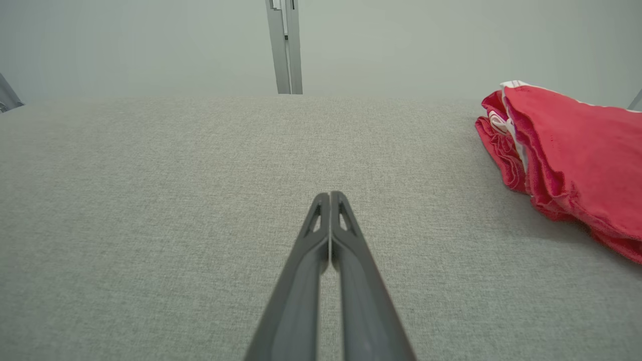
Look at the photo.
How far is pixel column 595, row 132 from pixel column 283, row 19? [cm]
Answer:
Approximately 65.6 cm.
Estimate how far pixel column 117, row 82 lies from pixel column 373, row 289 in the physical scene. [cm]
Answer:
The distance is about 104.1 cm.
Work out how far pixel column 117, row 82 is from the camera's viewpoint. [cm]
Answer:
Looks like 78.3 cm.
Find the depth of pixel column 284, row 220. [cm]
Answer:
20.6 cm.
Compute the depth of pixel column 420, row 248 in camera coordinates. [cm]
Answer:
18.9 cm, roughly.
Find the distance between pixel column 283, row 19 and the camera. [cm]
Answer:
Roughly 63.0 cm from the viewpoint.
